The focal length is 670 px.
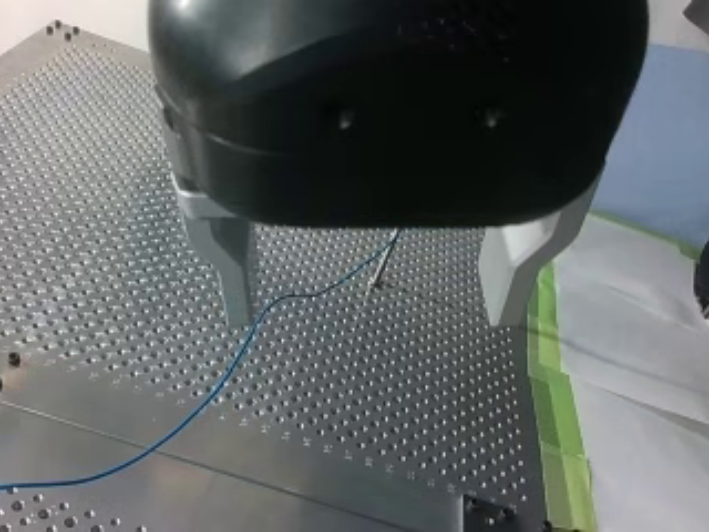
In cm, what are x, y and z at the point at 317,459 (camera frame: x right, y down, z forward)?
(-3.3, 17.3, 59.5)

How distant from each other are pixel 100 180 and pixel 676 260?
904 mm

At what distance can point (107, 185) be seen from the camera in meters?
0.801

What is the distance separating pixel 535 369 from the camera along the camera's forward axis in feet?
2.586

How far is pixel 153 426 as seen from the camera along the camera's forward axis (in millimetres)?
566

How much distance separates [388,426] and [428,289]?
0.239m

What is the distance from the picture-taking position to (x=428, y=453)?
641 mm

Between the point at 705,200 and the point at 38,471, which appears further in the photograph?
the point at 705,200

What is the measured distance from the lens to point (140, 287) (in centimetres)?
68.8

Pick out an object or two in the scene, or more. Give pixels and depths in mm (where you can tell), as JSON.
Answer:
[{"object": "slim post", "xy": [384, 267], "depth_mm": 820}, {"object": "thin blue cable", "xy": [229, 371]}, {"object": "bench", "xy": [43, 209], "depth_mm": 733}]

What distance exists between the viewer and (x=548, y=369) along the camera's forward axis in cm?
79.6

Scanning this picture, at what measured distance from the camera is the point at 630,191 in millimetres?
1295

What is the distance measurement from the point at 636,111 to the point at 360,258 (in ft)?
2.706

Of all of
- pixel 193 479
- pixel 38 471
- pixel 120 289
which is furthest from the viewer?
pixel 120 289

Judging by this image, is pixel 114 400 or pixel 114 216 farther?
pixel 114 216

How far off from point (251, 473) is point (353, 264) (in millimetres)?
334

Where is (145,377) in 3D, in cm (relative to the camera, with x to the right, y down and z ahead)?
(-19.1, 10.2, 60.3)

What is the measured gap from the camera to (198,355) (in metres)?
0.643
